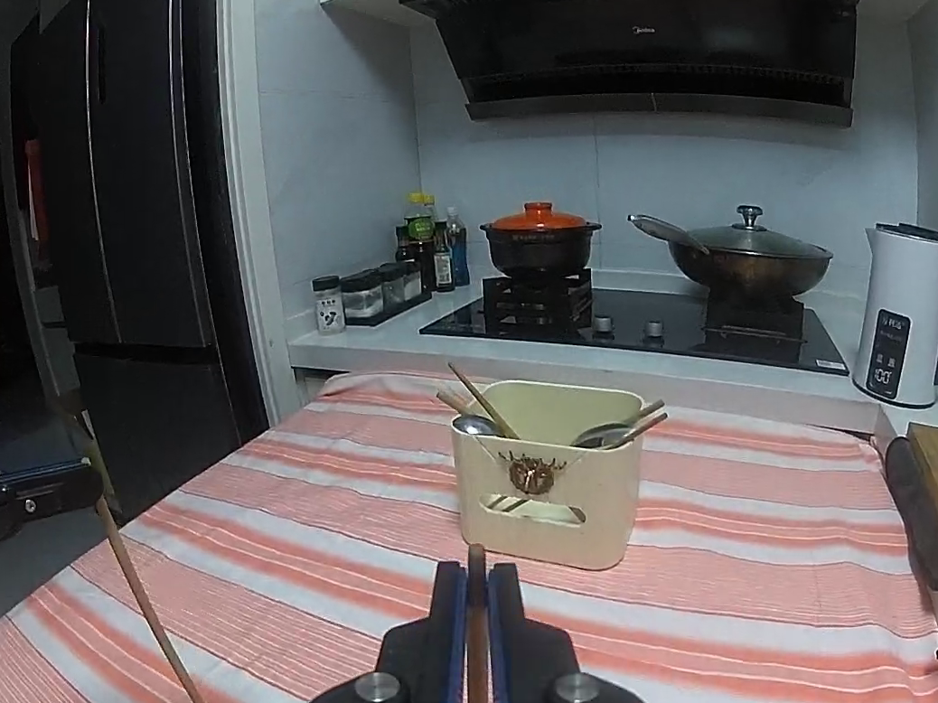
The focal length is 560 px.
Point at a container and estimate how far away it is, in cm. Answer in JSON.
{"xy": [545, 500], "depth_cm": 47.1}
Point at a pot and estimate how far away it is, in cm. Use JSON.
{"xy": [741, 259], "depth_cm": 79.0}
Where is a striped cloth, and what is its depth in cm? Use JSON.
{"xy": [761, 589], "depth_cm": 42.6}
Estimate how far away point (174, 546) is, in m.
0.55
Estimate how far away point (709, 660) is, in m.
0.37
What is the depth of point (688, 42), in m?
0.84
